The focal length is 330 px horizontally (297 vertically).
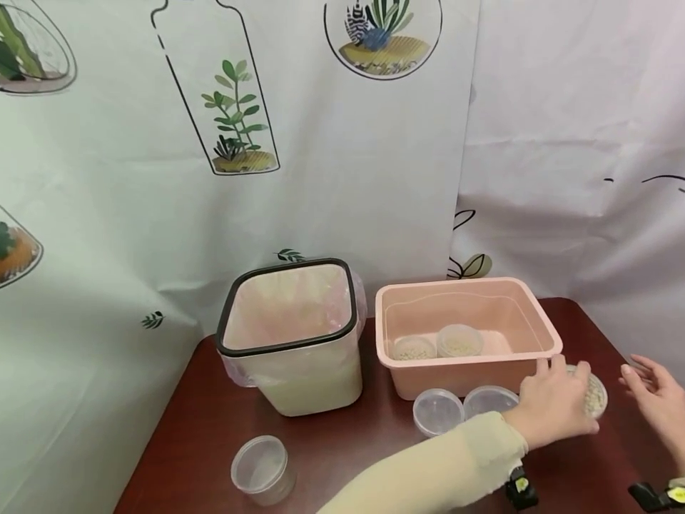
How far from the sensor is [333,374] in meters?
0.549

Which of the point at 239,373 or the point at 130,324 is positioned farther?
the point at 130,324

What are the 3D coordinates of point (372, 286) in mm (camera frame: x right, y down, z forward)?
(74, 81, 795)

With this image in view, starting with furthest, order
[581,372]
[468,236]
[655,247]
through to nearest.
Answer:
[468,236] > [655,247] > [581,372]

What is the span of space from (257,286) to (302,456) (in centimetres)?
36.8

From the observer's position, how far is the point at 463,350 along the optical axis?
62.1 cm

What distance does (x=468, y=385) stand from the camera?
0.584 meters

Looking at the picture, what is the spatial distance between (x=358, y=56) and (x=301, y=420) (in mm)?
728

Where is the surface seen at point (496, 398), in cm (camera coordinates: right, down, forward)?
(23.9, 24.5, 48.5)

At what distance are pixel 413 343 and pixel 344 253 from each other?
0.260 metres

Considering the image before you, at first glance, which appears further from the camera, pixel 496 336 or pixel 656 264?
pixel 496 336

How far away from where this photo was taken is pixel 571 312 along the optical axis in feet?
2.532

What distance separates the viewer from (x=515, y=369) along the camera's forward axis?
0.545m

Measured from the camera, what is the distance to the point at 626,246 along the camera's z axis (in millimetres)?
577

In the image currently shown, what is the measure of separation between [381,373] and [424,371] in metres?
0.155

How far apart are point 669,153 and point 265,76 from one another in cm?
63.0

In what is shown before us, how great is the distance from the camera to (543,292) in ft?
2.621

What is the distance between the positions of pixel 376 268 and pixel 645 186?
532mm

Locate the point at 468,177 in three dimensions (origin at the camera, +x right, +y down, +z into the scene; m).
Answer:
(0.244, -0.171, 0.613)

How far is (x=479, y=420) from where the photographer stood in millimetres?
368

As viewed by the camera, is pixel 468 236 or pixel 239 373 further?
pixel 468 236

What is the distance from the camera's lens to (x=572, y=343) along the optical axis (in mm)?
714

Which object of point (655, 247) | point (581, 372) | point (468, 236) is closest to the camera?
point (581, 372)
